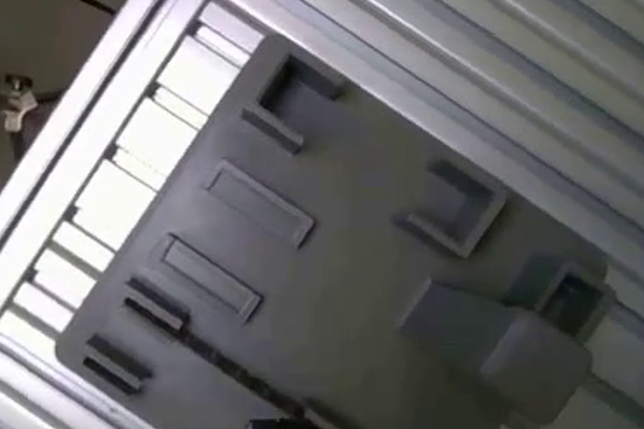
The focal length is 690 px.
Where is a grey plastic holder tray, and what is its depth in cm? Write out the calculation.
Location: (258, 296)
Endpoints: (161, 191), (500, 422)
Size in the image = sqrt((500 - 161)^2 + (422 - 191)^2) = 410 px
True size: about 21.4 cm
Depth = focal length * true size / size in the image = 690 * 21.4 / 410 = 36.0 cm
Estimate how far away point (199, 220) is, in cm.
35.3
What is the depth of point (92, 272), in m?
0.367
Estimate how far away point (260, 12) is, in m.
0.360
